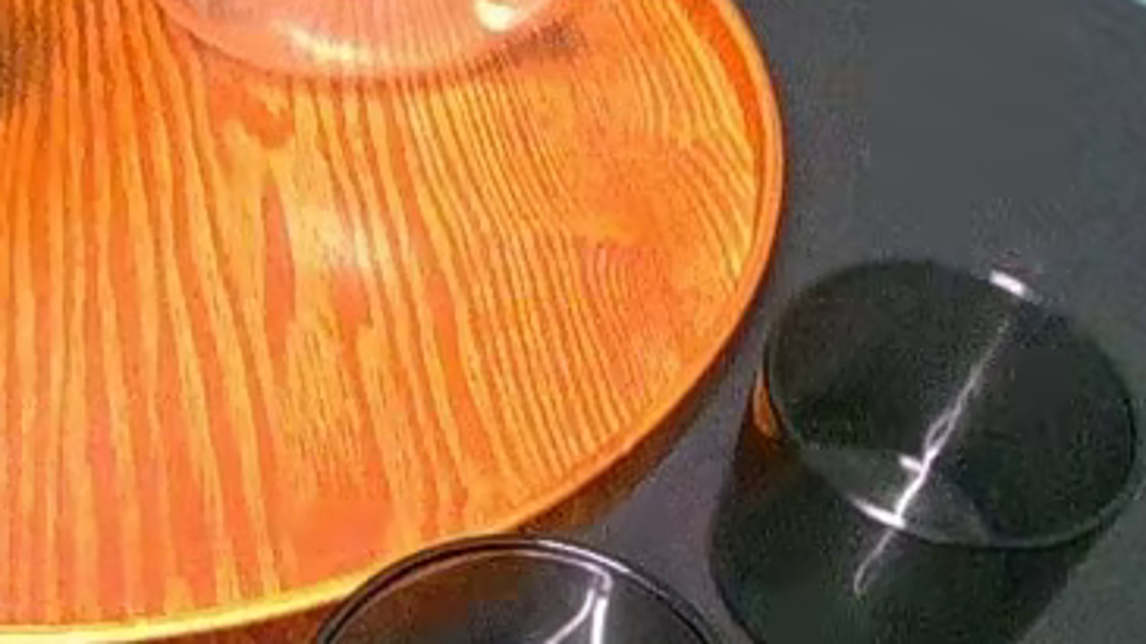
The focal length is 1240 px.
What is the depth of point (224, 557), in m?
0.25
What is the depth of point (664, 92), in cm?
35.4
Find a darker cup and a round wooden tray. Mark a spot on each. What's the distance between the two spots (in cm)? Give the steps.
Darker cup: at (940, 441), depth ≈ 26.7 cm
Round wooden tray: at (61, 419), depth ≈ 27.5 cm
Gap across the image ≈ 19.3 cm
Depth gap = 27.5 - 26.7 = 0.8 cm
Distance = √(gap across the image² + depth gap²) = √(19.3² + 0.8²) = 19.3 cm
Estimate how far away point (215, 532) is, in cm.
25.7
